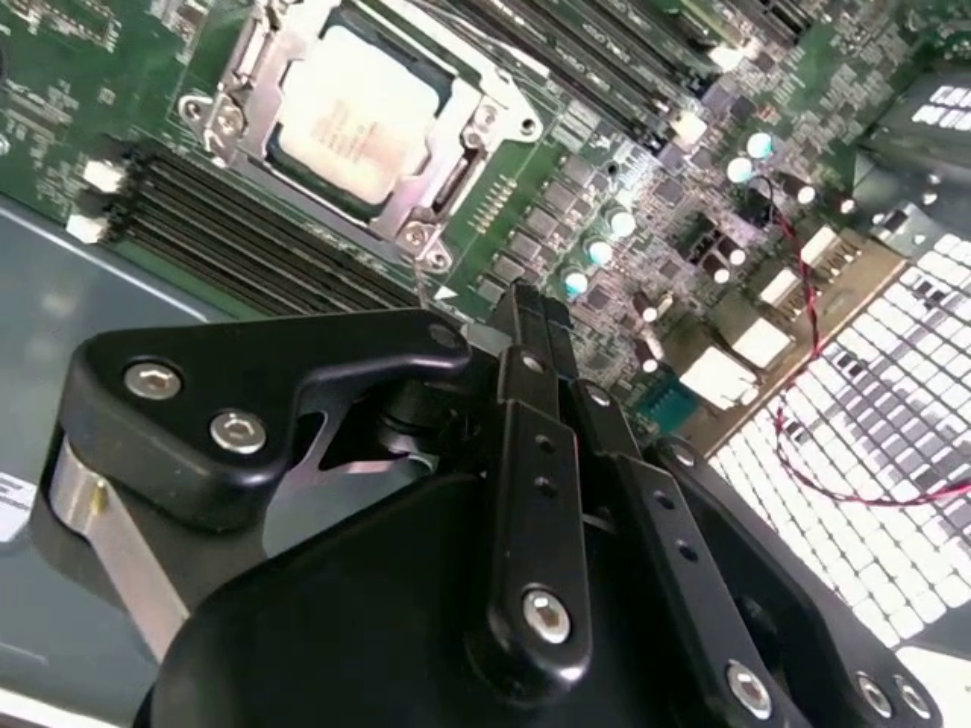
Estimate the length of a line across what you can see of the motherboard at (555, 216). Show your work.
Physical size ≈ 28.6 cm
Edge pixels: (44, 216), (857, 216)
Size in the image = 857 − 44 = 813 px
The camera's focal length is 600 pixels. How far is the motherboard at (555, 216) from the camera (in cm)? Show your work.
Distance from the camera = focal length × physical size ÷ size in the image = 600 × 28.6 ÷ 813 = 21.1 cm
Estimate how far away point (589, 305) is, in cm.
22.9
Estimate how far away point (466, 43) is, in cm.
18.5
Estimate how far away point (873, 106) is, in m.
0.194
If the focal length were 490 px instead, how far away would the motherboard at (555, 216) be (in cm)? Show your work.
Distance from the camera = focal length × physical size ÷ size in the image = 490 × 28.6 ÷ 813 = 17.2 cm
